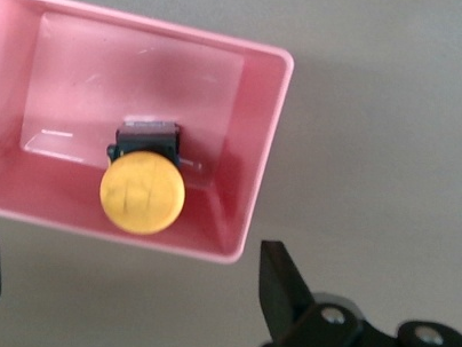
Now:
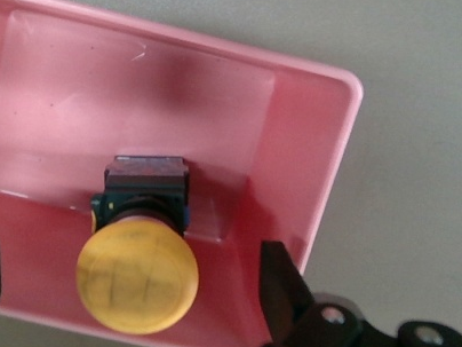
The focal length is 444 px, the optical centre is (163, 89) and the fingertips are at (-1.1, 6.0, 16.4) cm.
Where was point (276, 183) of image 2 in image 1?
[242, 136]
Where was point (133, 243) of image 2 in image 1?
[139, 166]
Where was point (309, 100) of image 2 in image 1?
[263, 73]
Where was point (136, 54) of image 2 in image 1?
[138, 44]
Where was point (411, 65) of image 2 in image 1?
[347, 49]
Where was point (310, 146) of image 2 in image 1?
[262, 105]
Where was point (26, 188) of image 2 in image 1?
[55, 148]
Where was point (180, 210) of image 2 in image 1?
[172, 154]
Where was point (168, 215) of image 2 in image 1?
[164, 155]
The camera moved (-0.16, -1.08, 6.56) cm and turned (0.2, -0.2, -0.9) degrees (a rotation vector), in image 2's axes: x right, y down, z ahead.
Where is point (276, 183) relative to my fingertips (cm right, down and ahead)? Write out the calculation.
Match in image 1: (242, 136)
Lens distortion: small
Corrected for the turn = (242, 136) rotated by (-0.2, 0.2, 0.9) degrees = (243, 139)
Parallax in y = 139 - 183 = -44 px
Pixels from centre = 139 - 89 = 50 px
Depth = (focal length * move down - pixels from centre * move ahead) / parallax = (444 * (-1.08) - 50 * 6.56) / (-44) = (-479.52 - 328) / (-44) = -807.52 / (-44) = 18.4 cm
Right of the camera = (x - centre x) * depth / focal length = (276 - 163) * 18.4 / 444 = 4.7 cm
Down from the camera = (y - centre y) * depth / focal length = (183 - 89) * 18.4 / 444 = 3.9 cm
Offset = (right, down, depth) - fingertips = (4.7, 3.9, 18.4) - (-1.1, 6.0, 16.4) = (5.8, -2.1, 2.0) cm
Between the fingers? no
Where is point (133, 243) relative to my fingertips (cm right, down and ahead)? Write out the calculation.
Match in image 1: (139, 166)
Lens distortion: small
Corrected for the turn = (139, 166) rotated by (-0.2, 0.2, 0.9) degrees = (139, 167)
Parallax in y = 167 - 243 = -76 px
Pixels from centre = 167 - 89 = 78 px
Depth = (focal length * move down - pixels from centre * move ahead) / parallax = (444 * (-1.08) - 78 * 6.56) / (-76) = (-479.52 - 511.68) / (-76) = -991.2 / (-76) = 13.0 cm
Right of the camera = (x - centre x) * depth / focal length = (133 - 163) * 13.0 / 444 = -0.9 cm
Down from the camera = (y - centre y) * depth / focal length = (243 - 89) * 13.0 / 444 = 4.5 cm
Offset = (right, down, depth) - fingertips = (-0.9, 4.5, 13.0) - (-1.1, 6.0, 16.4) = (0.2, -1.5, -3.4) cm
Between the fingers? maybe
